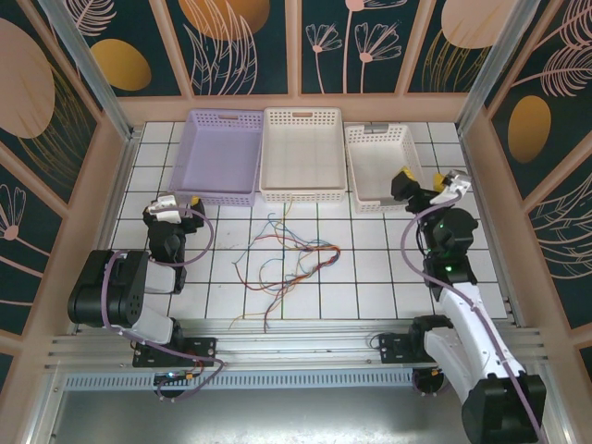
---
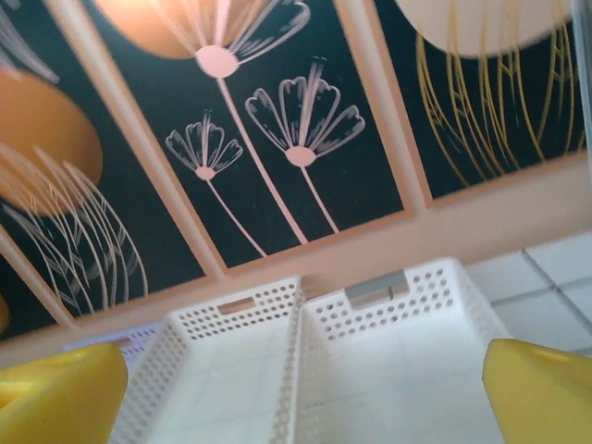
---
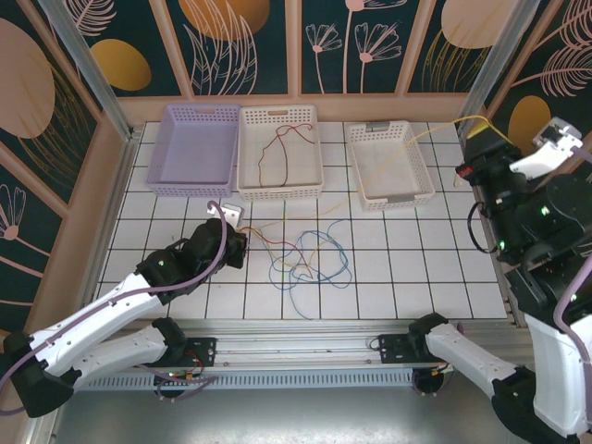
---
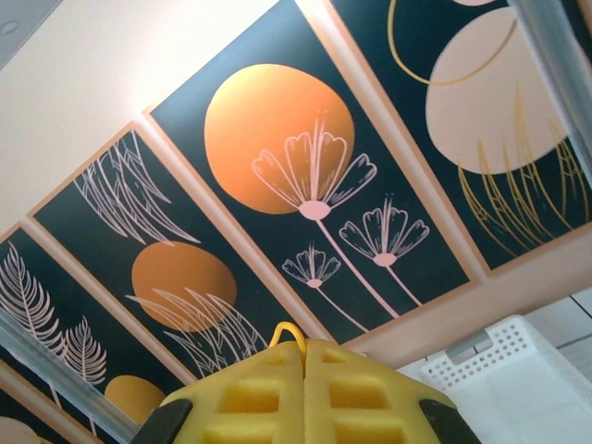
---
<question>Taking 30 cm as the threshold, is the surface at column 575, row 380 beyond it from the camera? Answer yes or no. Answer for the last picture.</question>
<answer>Yes</answer>
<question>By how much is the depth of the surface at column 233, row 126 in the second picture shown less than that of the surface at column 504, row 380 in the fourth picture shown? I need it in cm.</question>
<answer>10.4 cm</answer>
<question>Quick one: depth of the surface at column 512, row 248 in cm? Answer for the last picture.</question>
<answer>68.4 cm</answer>
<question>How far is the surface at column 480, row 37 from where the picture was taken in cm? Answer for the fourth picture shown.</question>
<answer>55.0 cm</answer>
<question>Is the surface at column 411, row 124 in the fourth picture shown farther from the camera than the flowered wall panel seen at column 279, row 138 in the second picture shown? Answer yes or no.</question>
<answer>Yes</answer>
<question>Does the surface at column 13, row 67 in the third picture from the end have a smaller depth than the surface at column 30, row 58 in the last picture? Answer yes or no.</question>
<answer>Yes</answer>
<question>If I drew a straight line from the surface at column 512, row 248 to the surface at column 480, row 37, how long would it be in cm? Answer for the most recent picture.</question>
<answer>37.7 cm</answer>
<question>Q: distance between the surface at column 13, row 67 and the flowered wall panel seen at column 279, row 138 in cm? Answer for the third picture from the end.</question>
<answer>39.7 cm</answer>
